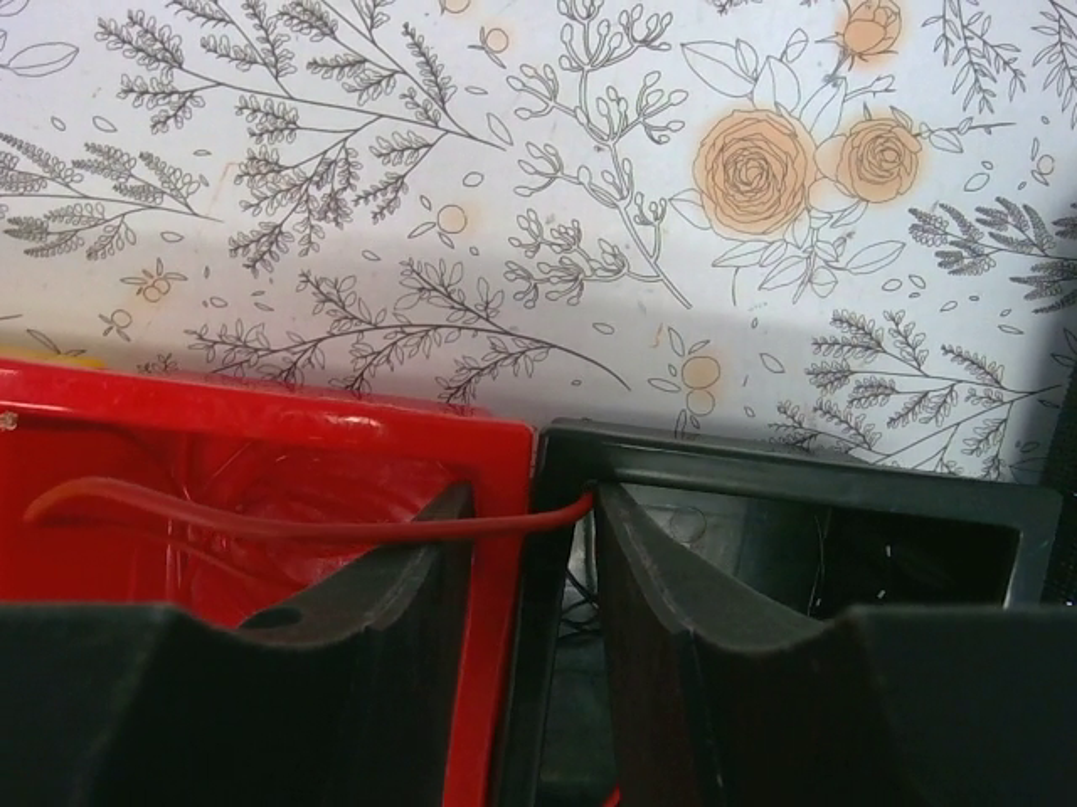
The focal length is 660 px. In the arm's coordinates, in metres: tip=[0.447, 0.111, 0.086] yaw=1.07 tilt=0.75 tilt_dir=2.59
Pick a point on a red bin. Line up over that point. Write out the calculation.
Red bin: at (253, 419)
Spot straight below the gripper: (533, 495)
Offset right in the picture ≈ -0.059 m
Offset up in the picture ≈ 0.019 m
Picture right, in the arm's axes = (cos(yaw), sin(yaw)) = (cos(1.07), sin(1.07)) = (0.480, 0.877)
Picture up, in the arm's axes = (-sin(yaw), cos(yaw)) = (-0.877, 0.480)
Move = offset right * picture right + offset up * picture up = -0.059 * (0.480, 0.877) + 0.019 * (-0.877, 0.480) = (-0.045, -0.043) m
New position = tip + move = (0.447, 0.111) + (-0.045, -0.043) = (0.402, 0.068) m
Length of the move = sqrt((-0.045)^2 + (-0.043)^2) = 0.062 m
Lined up already (within 0.02 m)? 0.062 >= 0.02, so no
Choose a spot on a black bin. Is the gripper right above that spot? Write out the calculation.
Black bin: at (791, 486)
Spot straight below the gripper: (533, 495)
Offset right in the picture ≈ 0.059 m
Offset up in the picture ≈ 0.002 m
Picture right, in the arm's axes = (cos(yaw), sin(yaw)) = (cos(1.07), sin(1.07)) = (0.480, 0.877)
Picture up, in the arm's axes = (-sin(yaw), cos(yaw)) = (-0.877, 0.480)
Move = offset right * picture right + offset up * picture up = 0.059 * (0.480, 0.877) + 0.002 * (-0.877, 0.480) = (0.027, 0.053) m
New position = tip + move = (0.447, 0.111) + (0.027, 0.053) = (0.474, 0.164) m
Length of the move = sqrt(0.027^2 + 0.053^2) = 0.059 m
Lined up (within 0.02 m)? 0.059 >= 0.02, so no
